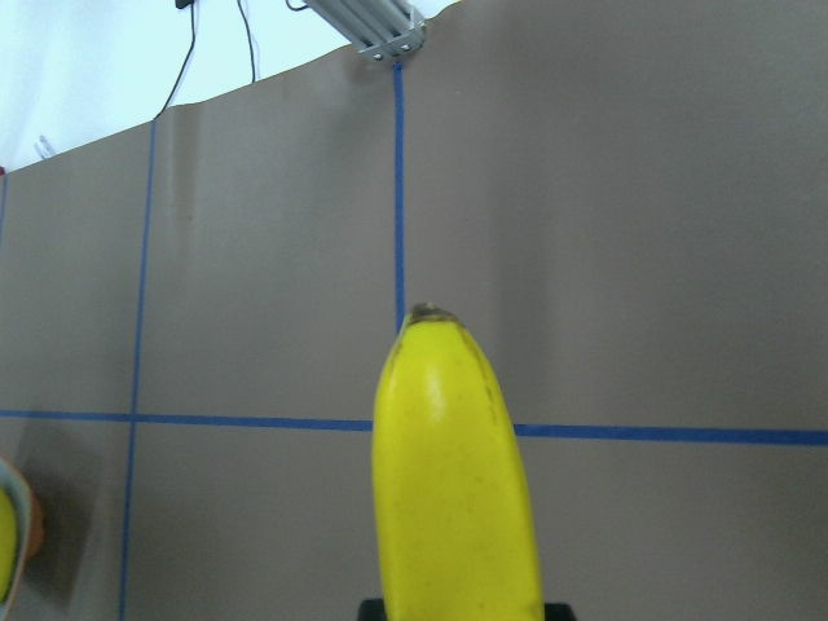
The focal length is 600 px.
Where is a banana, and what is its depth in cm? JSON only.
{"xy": [456, 529], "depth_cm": 12.6}
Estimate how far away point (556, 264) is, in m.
0.49
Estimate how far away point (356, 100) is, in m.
0.63
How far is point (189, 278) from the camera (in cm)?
72.9
